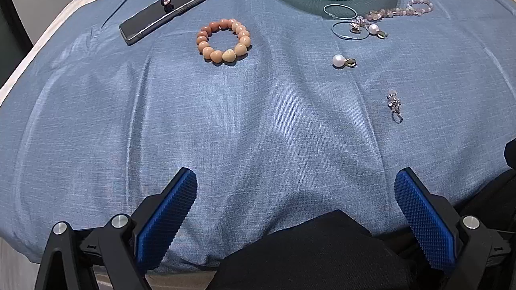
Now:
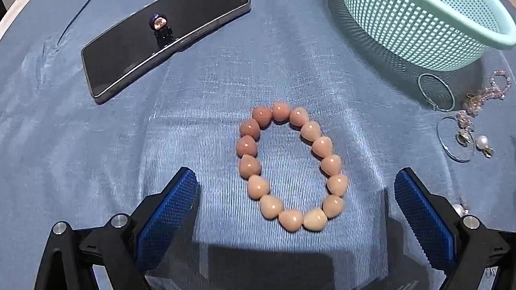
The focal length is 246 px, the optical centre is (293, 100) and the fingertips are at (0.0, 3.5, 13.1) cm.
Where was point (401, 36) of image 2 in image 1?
out of view
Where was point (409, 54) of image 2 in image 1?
out of view
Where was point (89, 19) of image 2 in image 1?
[122, 14]
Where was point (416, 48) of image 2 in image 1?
out of view
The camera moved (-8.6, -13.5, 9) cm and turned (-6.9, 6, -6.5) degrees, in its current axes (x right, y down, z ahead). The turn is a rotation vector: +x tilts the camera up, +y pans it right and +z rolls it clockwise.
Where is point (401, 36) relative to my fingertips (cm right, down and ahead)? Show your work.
Same point in image 1: out of view, so can't triangulate
Estimated depth ≈ 17.3 cm
Right of the camera ≈ 8.4 cm
Down from the camera ≈ -5.0 cm
Offset = (right, down, depth) − fingertips = (8.4, -5.0, 17.3) − (0.0, 3.5, 13.1) = (8.4, -8.5, 4.2) cm
Is that point where the fingertips would close? no
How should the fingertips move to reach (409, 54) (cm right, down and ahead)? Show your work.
Same point in image 1: out of view, so can't triangulate
Estimated depth ≈ 18.5 cm
Right of the camera ≈ 9.6 cm
Down from the camera ≈ -3.8 cm
Offset = (right, down, depth) − fingertips = (9.6, -3.8, 18.5) − (0.0, 3.5, 13.1) = (9.6, -7.3, 5.4) cm
Is that point where the fingertips would close? no
